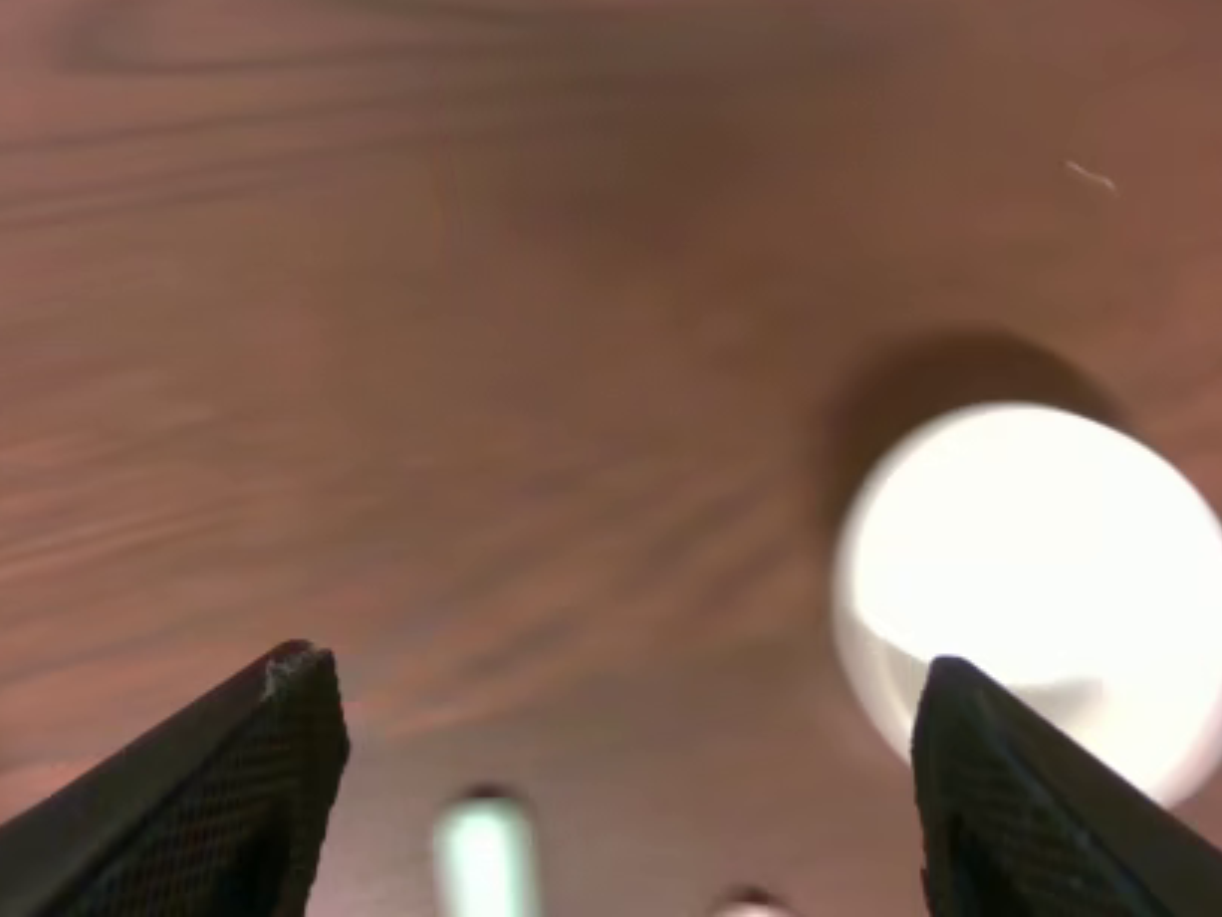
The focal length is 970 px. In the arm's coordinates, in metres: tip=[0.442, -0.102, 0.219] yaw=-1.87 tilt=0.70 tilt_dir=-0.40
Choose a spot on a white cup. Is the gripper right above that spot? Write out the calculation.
White cup: at (1038, 560)
Spot straight below the gripper: (559, 667)
Gap right in the picture ≈ 0.165 m
Gap up in the picture ≈ 0.035 m
Picture right, in the arm's axes = (cos(yaw), sin(yaw)) = (cos(-1.87), sin(-1.87)) = (-0.295, -0.956)
Picture up, in the arm's axes = (-sin(yaw), cos(yaw)) = (0.956, -0.295)
Move = gap right × picture right + gap up × picture up = 0.165 × (-0.295, -0.956) + 0.035 × (0.956, -0.295) = (-0.015, -0.168) m
New position = tip + move = (0.442, -0.102) + (-0.015, -0.168) = (0.427, -0.270) m
Length of the move = √((-0.015)² + (-0.168)²) = 0.169 m
Lined up (within 0.02 m)? 0.169 ≥ 0.02, so no
